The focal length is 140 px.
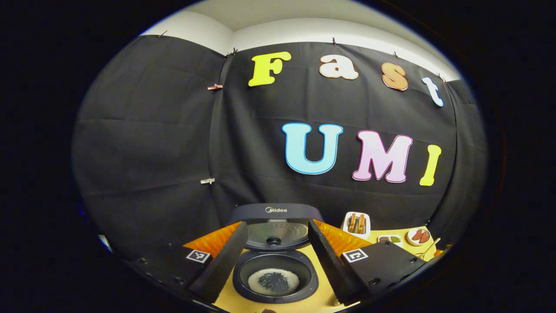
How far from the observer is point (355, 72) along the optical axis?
56.7cm

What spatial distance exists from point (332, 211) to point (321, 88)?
2.652 ft

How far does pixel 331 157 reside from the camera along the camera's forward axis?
0.697 meters

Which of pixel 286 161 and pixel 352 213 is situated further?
pixel 286 161

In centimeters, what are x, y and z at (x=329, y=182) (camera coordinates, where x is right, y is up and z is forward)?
(28.2, -14.2, 71.3)

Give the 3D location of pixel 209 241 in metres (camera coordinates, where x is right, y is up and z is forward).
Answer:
(-0.059, -0.080, 0.088)

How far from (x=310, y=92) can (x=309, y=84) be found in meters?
0.063

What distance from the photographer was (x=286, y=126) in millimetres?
776

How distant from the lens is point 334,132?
68.2cm

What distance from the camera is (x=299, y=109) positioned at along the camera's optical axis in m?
0.739

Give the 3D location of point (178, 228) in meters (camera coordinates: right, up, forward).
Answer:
(-0.643, -0.500, 0.611)

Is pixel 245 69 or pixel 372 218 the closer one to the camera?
pixel 372 218

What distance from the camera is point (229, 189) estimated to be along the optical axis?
919mm

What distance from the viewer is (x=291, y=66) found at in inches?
28.12

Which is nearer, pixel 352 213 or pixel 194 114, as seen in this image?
pixel 352 213

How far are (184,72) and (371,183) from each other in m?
1.388

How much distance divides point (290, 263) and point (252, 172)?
0.629 meters

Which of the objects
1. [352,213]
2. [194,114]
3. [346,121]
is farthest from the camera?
[194,114]

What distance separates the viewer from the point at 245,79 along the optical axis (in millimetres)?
838

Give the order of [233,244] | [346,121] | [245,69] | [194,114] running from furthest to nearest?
[245,69]
[194,114]
[346,121]
[233,244]

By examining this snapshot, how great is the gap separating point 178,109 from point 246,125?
1.537 ft

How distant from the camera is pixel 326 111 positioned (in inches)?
26.97

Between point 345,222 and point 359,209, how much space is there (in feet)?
0.724
